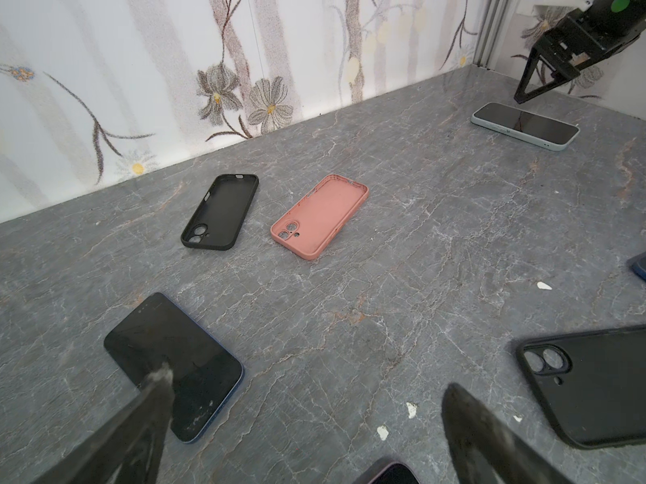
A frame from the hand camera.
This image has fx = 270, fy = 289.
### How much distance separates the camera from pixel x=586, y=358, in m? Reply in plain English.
Pixel x=586, y=358 lies at roughly 0.248 metres from the camera.

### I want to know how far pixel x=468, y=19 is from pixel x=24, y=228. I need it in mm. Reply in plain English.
Measured point to point, pixel x=468, y=19 and pixel x=24, y=228 are 1005 millimetres apart.

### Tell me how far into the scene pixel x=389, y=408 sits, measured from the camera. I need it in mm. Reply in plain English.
In this image, the depth of pixel x=389, y=408 is roughly 231 millimetres.

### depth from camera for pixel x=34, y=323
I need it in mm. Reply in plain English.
The camera sees pixel x=34, y=323 at a depth of 292 millimetres.

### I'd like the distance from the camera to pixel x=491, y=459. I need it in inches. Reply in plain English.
The range from the camera to pixel x=491, y=459 is 2.6 inches.

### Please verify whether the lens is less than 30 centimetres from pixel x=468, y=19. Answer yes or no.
No

